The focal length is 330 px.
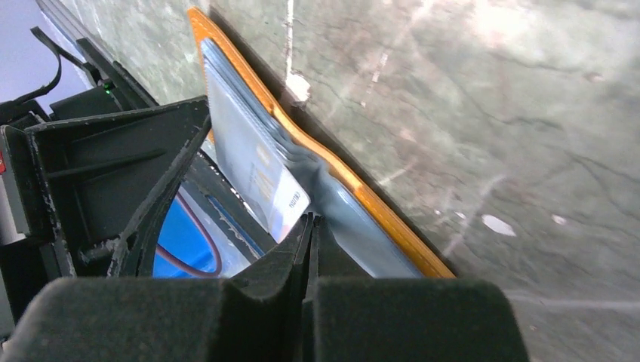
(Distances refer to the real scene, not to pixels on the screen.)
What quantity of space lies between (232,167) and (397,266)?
0.112m

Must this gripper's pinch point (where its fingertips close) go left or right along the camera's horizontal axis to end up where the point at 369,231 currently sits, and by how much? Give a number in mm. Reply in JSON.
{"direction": "right", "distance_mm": 22}

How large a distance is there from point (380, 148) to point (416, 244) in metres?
0.035

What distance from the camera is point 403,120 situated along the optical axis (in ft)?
0.300

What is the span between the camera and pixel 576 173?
65 millimetres

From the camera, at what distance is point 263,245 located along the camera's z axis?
0.272 meters

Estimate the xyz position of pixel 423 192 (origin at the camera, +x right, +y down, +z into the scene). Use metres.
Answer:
(0.030, 0.004, 0.101)

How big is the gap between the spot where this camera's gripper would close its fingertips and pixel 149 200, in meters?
0.080

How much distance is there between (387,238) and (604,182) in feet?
0.212

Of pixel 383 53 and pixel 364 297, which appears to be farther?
pixel 383 53

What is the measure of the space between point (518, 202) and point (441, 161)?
2.1 cm

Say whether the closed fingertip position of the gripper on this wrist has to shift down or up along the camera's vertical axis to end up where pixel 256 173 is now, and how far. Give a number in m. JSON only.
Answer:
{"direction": "up", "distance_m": 0.022}

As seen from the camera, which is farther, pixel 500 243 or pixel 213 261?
pixel 213 261

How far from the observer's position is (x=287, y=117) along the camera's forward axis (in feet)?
0.412

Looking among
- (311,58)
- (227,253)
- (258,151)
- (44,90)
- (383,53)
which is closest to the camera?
(383,53)

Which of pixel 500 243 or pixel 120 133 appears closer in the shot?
pixel 500 243

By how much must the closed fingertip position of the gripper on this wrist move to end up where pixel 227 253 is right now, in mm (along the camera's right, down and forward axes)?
(-117, 74, 257)

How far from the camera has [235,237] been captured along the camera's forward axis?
0.316 metres

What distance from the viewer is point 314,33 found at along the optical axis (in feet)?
0.323

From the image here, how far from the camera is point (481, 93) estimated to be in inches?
2.78

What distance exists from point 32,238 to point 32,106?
0.227m

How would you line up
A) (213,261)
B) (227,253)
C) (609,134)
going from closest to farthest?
(609,134), (227,253), (213,261)

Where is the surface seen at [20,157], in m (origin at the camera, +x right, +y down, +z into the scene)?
(-0.130, -0.009, 0.138)

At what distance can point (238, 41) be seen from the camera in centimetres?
13.4

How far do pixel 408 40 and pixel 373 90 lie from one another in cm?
1.9

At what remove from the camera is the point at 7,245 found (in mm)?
129

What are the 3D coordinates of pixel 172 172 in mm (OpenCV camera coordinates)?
(-78, -4, 167)
